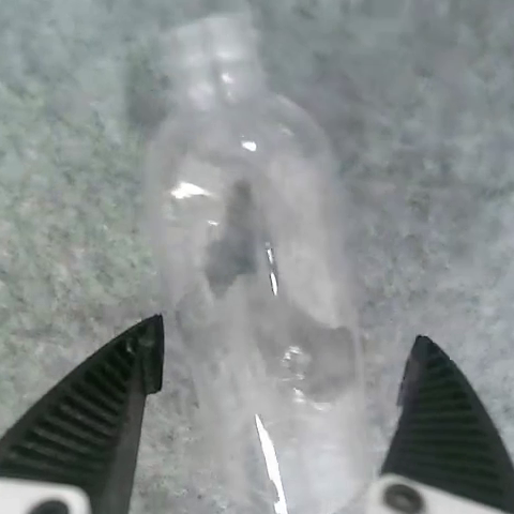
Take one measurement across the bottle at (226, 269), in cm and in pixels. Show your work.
Actual size ≈ 5.1 cm
Edges: (161, 277), (344, 255)
Size in pixels = √((344 − 161)² + (277 − 255)²) = 184 px
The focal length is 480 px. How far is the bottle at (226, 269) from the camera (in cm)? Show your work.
Depth = focal length × actual size ÷ size in pixels = 480 × 5.1 ÷ 184 = 13.3 cm
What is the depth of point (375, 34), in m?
0.111
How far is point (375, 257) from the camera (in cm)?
13.1
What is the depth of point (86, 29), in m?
0.117
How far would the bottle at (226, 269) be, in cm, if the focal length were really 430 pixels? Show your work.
Depth = focal length × actual size ÷ size in pixels = 430 × 5.1 ÷ 184 = 11.9 cm
